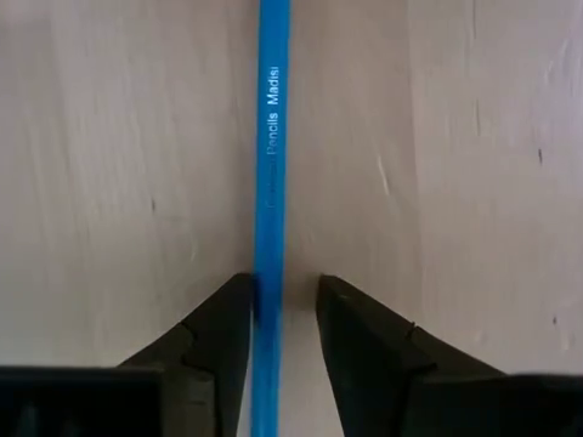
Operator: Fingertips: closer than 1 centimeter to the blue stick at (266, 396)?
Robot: Nope.
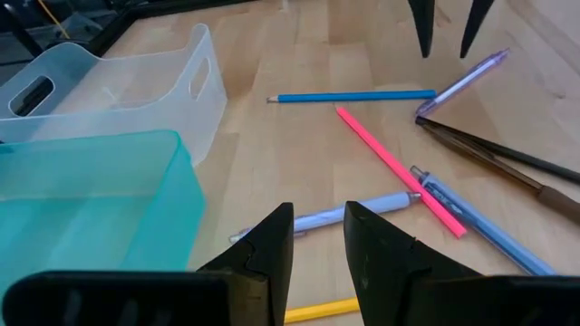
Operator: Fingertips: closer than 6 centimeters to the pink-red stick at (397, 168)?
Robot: Nope.
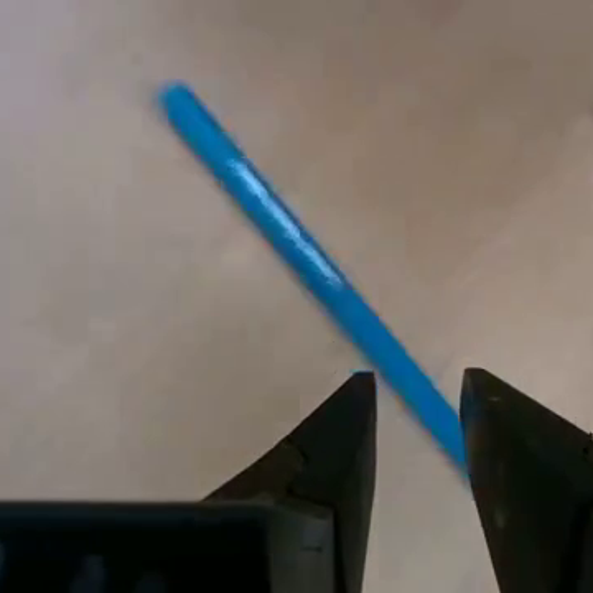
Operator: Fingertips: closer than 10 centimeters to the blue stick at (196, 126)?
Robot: Yep.
